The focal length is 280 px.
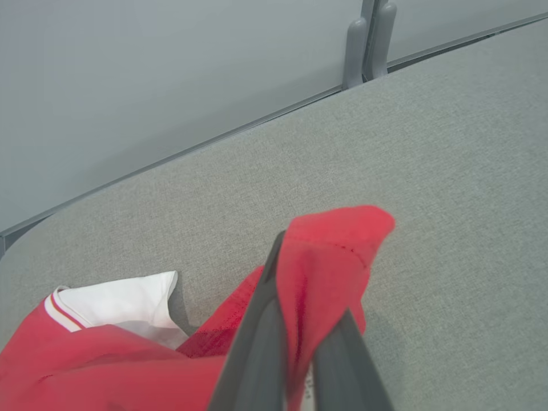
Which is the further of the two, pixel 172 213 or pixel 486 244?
pixel 172 213

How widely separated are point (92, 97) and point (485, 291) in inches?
23.64

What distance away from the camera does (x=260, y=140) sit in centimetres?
33.6

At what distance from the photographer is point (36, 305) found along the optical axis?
0.314 m

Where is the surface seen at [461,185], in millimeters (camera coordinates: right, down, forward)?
(183, -19, 261)

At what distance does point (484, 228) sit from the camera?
243mm

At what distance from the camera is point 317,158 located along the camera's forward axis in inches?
12.04

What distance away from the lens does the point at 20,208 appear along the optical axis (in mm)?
650

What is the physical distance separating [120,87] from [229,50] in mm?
192

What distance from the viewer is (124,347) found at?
0.235 metres

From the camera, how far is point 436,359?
0.720ft

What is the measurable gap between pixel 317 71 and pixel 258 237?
1.560ft

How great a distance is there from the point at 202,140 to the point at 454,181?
550 mm

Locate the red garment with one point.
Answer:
[332,250]

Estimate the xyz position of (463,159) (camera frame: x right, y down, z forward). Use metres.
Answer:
(0.192, -0.046, 0.270)

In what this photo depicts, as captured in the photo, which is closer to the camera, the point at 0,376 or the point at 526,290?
the point at 526,290

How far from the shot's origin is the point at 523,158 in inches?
10.18
